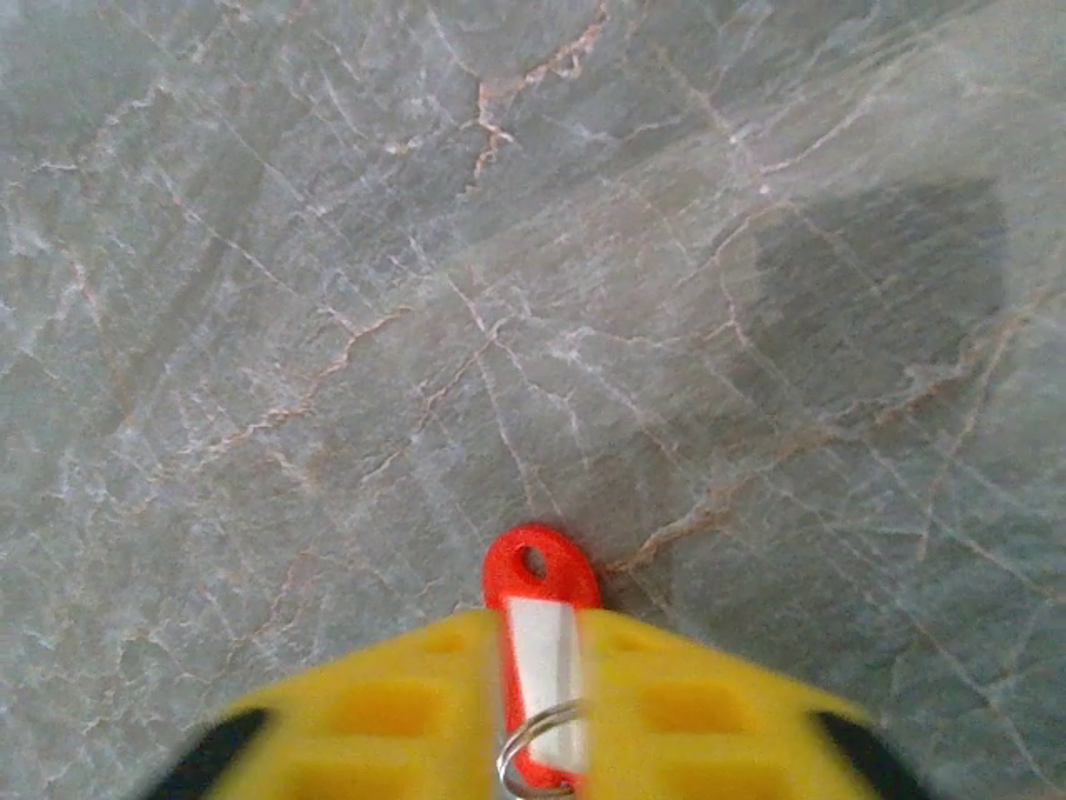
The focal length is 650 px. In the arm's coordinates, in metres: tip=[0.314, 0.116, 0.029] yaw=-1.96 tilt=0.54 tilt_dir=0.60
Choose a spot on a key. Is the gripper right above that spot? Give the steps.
Key: pixel (537, 580)
Spot straight below the gripper: (567, 612)
Offset right in the image ≈ -0.006 m
Offset up in the image ≈ 0.003 m
Image right, in the arm's axes = (cos(yaw), sin(yaw)) = (cos(-1.96), sin(-1.96)) = (-0.379, -0.925)
Image up, in the arm's axes = (-sin(yaw), cos(yaw)) = (0.925, -0.379)
Move = offset right × image right + offset up × image up = -0.006 × (-0.379, -0.925) + 0.003 × (0.925, -0.379) = (0.005, 0.004) m
Goal = tip + move = (0.314, 0.116) + (0.005, 0.004) = (0.319, 0.120) m
Distance to move = √(0.005² + 0.004²) = 0.006 m
Lined up (within 0.02 m)? 0.006 < 0.02, so yes
